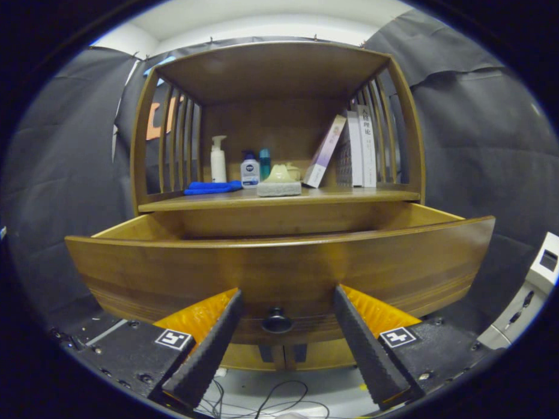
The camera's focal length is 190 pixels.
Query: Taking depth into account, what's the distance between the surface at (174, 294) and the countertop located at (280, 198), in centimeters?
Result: That's roughly 21.1 centimeters.
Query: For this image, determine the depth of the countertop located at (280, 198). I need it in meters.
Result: About 0.293 meters.
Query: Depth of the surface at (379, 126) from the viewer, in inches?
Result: I'd estimate 15.7 inches.
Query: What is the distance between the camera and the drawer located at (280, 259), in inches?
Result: Maybe 5.2 inches.
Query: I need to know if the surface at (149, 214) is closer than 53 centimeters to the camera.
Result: yes
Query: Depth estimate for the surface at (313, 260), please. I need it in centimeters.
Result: Depth: 13.3 centimeters.
